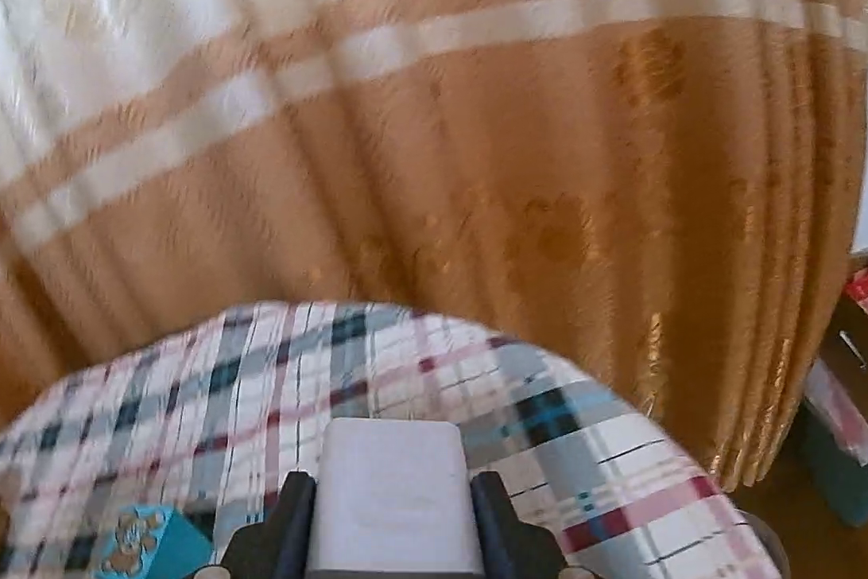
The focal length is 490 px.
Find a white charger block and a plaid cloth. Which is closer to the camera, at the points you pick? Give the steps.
White charger block: at (393, 519), depth ≈ 10.3 cm
Plaid cloth: at (615, 472), depth ≈ 15.5 cm
Depths: 10.3 < 15.5
Closer to the camera: white charger block
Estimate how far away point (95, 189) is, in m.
0.320
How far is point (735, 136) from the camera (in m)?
0.330
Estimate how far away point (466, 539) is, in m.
0.100
